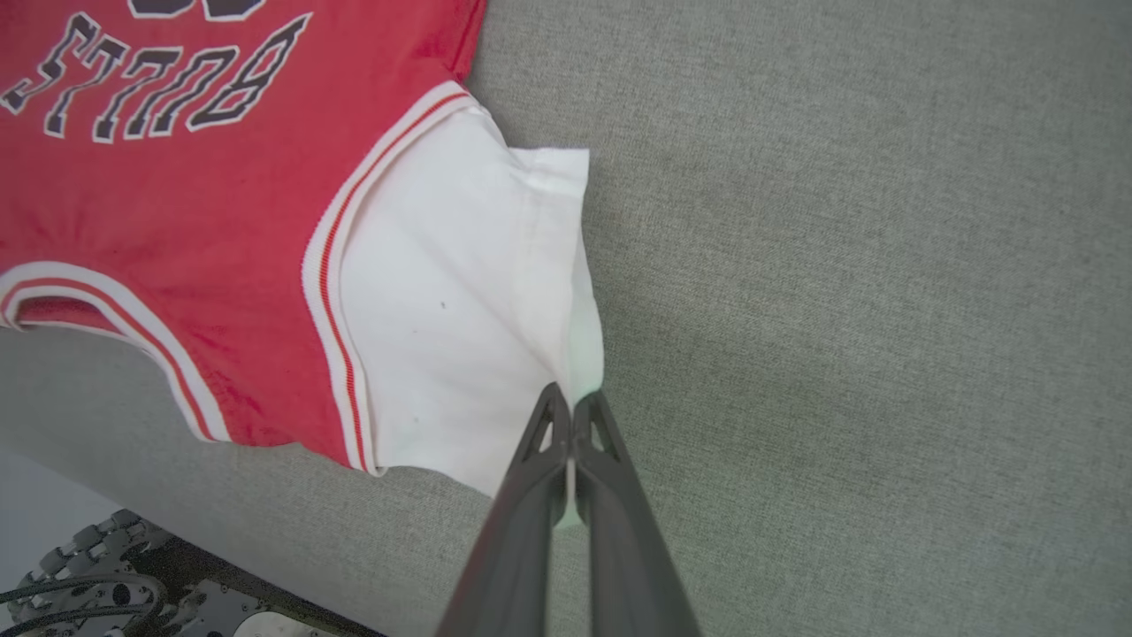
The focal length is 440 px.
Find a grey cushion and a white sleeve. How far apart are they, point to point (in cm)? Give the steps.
Grey cushion: at (859, 202), depth ≈ 15.9 cm
White sleeve: at (473, 324), depth ≈ 15.2 cm
Difference in the image plane ≈ 14.8 cm
Depth difference = 15.9 - 15.2 = 0.7 cm
Distance = √(difference in the image plane² + depth difference²) = √(14.8² + 0.7²) = 14.8 cm
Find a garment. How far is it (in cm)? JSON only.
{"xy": [210, 120], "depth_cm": 18.1}
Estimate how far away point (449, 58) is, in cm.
17.5
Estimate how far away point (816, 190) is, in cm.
16.1
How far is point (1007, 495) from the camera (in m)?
0.144
